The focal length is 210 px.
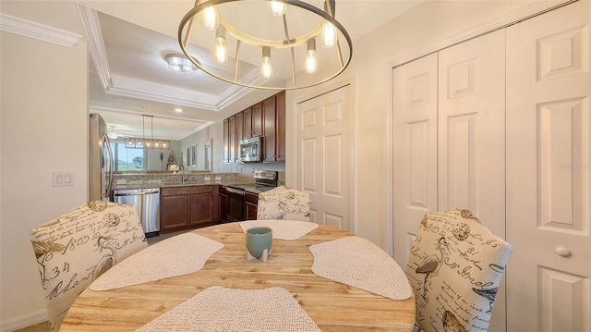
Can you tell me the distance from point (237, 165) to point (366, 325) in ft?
15.2

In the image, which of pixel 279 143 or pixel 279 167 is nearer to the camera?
pixel 279 143

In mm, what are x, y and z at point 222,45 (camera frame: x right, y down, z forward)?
(-369, -604, 1074)

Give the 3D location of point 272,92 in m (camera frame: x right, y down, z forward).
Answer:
(-0.33, -1.08, 3.11)

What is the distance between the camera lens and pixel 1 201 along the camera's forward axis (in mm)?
1542

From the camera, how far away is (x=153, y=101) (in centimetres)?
347

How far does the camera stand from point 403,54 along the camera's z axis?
1608 mm

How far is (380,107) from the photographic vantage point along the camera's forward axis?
1732mm

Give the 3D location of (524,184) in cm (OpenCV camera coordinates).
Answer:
(119, 10, 111)

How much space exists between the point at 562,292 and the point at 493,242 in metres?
0.77

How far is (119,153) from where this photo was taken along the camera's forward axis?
7633 mm

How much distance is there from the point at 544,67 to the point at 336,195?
5.24ft

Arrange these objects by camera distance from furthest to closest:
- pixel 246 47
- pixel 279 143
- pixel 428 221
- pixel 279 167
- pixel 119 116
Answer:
pixel 119 116
pixel 279 167
pixel 279 143
pixel 246 47
pixel 428 221

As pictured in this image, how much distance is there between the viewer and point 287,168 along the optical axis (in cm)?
281

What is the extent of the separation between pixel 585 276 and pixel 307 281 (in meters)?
1.27

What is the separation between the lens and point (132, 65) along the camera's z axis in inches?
109

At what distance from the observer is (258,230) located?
1.04 metres

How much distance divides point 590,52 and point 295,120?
2.17 meters

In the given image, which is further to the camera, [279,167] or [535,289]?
[279,167]

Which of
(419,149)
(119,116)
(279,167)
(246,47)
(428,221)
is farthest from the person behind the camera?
(119,116)

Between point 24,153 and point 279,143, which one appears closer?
point 24,153

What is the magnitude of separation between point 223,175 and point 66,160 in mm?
2973

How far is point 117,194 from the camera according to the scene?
11.0 ft
